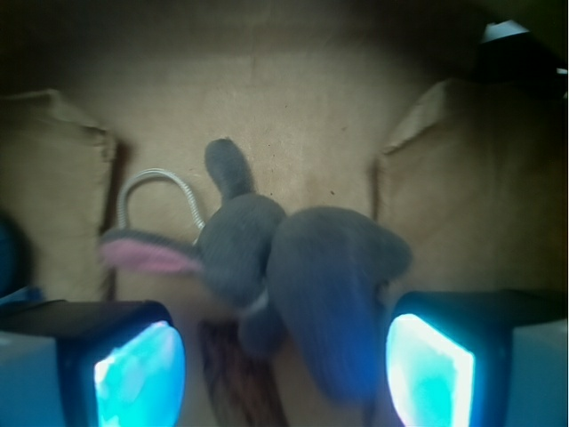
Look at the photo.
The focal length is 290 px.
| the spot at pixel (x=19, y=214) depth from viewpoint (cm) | 10.3 |
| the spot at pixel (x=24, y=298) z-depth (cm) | 9.7 |
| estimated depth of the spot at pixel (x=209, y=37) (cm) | 10.5 |
